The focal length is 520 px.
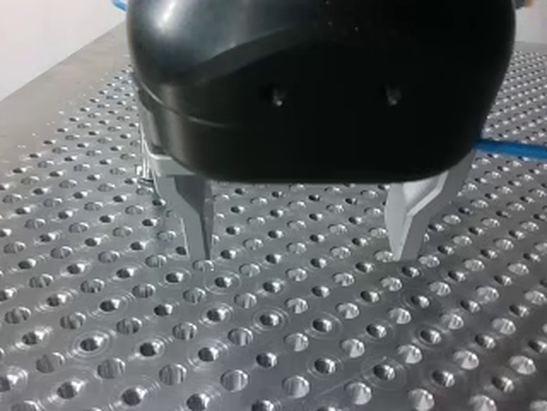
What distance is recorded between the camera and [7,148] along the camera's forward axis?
30.3cm

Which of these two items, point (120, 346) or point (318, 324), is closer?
point (120, 346)

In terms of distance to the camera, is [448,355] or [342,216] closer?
[448,355]

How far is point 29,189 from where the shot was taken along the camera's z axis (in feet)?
0.86

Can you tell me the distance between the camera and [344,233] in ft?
0.82

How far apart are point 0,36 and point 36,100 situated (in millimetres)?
958

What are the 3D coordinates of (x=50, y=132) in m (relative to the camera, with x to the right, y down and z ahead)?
(-0.141, -0.046, 0.328)

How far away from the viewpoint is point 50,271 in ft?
0.68

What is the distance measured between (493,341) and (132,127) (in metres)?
0.25

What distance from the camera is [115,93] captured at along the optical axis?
402mm

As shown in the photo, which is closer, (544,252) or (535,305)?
(535,305)

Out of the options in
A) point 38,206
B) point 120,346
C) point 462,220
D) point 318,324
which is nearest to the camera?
point 120,346

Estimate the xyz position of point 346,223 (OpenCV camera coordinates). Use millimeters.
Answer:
(36, 9, 259)

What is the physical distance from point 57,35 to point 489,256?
3.808ft

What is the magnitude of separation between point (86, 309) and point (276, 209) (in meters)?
0.11

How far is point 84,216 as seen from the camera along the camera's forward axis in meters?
0.24

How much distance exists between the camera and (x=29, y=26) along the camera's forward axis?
1157mm

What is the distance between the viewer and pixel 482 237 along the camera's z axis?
0.849 ft

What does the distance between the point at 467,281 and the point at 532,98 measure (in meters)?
0.32

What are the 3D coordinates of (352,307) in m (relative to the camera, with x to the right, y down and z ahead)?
(0.031, 0.040, 0.205)

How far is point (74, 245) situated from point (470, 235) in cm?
18.7

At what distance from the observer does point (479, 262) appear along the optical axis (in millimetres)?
239

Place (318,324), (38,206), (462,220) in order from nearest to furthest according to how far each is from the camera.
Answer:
(318,324)
(38,206)
(462,220)
